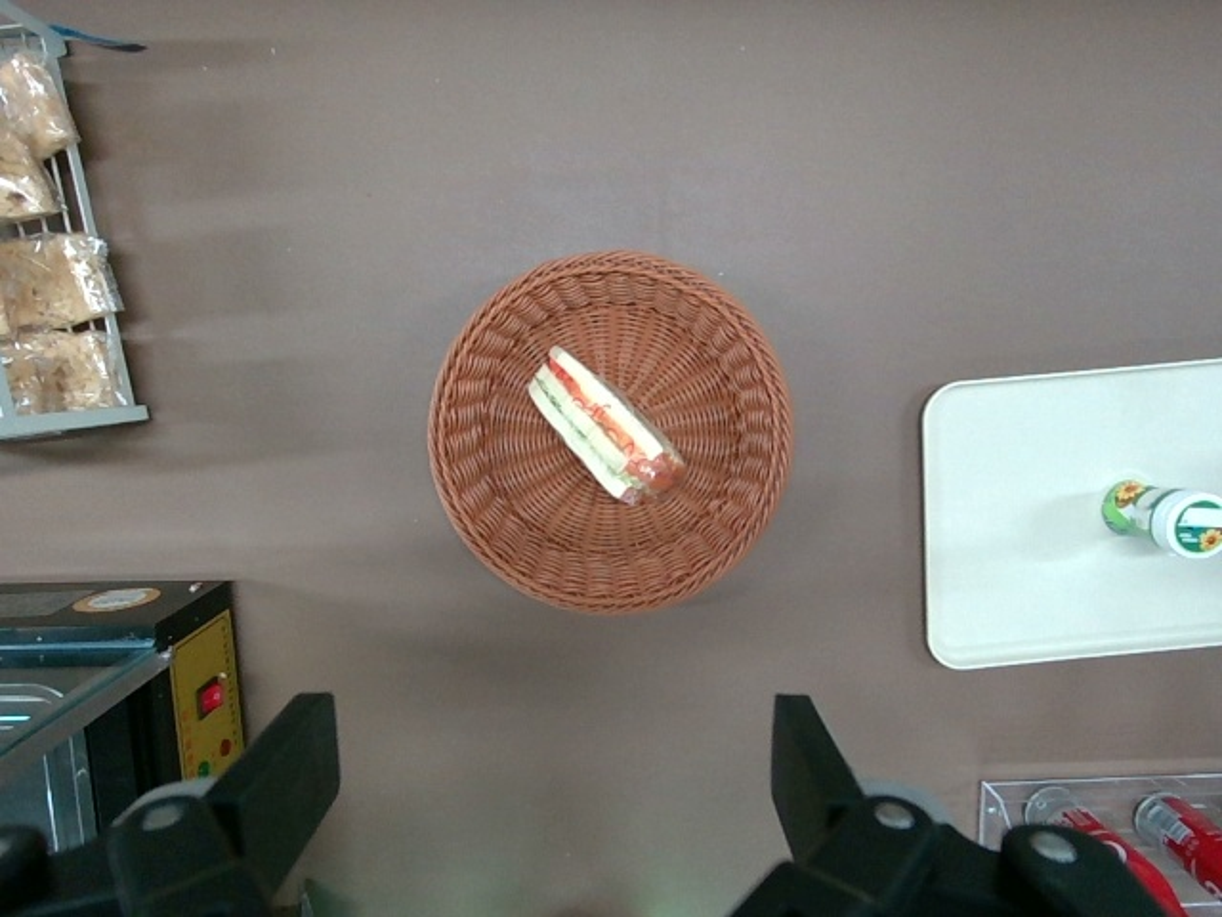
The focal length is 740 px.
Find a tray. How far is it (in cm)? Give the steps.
Pixel: (1022, 554)
Endpoints: (1062, 374), (1087, 657)
Size in pixels = sqrt((1087 - 1062)^2 + (657 - 374)^2) = 284 px
Physical size ≈ 25.3 cm
Depth = focal length * physical size / size in pixels = 740 * 25.3 / 284 = 65.9 cm
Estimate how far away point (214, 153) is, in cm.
58.0
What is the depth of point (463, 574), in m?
0.639
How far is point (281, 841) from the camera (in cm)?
11.9
